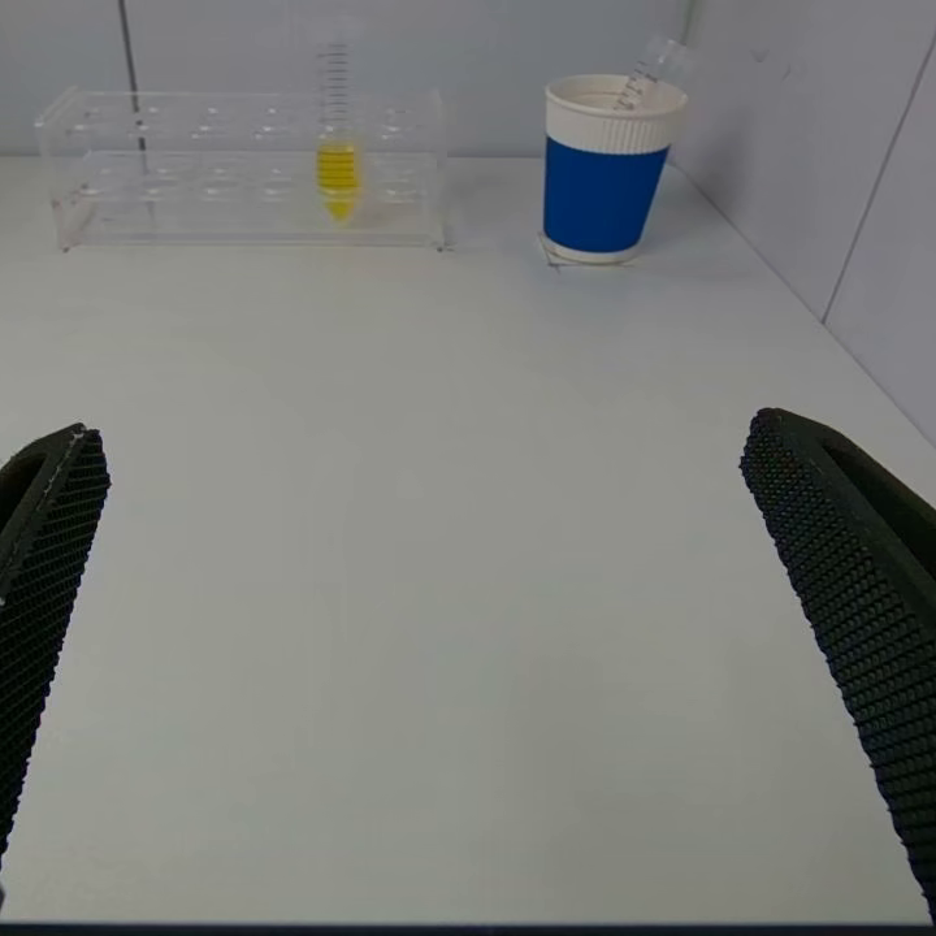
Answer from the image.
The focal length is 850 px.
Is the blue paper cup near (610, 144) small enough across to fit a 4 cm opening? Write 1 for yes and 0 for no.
0
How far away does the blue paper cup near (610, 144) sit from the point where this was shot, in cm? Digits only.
45.4
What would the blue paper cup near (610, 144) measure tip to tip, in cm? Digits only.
10.9
